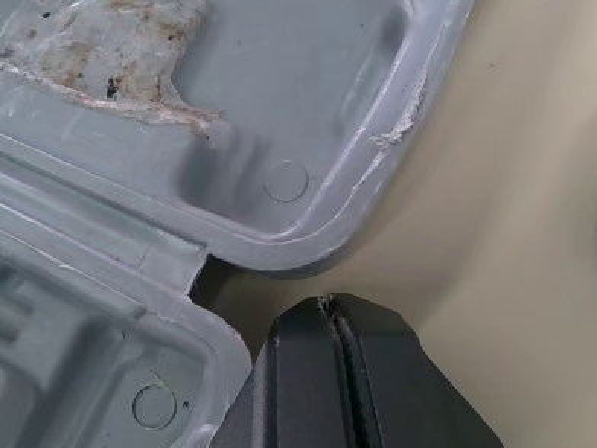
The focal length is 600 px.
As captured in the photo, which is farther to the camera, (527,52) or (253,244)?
(527,52)

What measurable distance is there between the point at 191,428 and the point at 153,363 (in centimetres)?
1.7

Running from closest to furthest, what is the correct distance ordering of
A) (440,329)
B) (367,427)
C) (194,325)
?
(367,427)
(194,325)
(440,329)

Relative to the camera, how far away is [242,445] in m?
0.06

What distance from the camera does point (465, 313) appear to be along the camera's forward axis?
0.11 m

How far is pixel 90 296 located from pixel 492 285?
0.228 ft

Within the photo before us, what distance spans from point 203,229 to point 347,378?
34 mm

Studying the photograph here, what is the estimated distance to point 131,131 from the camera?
0.10m

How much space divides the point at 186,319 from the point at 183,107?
0.04 m

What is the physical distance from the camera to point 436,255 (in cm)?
11.1

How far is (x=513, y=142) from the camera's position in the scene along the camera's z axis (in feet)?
0.38

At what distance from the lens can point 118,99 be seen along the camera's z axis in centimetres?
11.3

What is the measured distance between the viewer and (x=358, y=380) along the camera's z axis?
69mm

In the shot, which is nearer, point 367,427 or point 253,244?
point 367,427

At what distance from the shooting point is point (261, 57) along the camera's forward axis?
0.384 feet

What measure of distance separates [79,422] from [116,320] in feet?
0.07

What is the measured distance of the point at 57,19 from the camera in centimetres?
12.9

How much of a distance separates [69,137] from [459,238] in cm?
7.3

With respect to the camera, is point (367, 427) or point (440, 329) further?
point (440, 329)

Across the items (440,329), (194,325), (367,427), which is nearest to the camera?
(367,427)

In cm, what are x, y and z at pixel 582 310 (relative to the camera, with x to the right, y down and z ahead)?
(4.9, 1.5, 10.5)

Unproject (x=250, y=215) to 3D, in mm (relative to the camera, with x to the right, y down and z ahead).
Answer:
(-9, -1, 107)

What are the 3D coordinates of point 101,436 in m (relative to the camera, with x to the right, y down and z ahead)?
(-0.035, 0.037, 0.101)
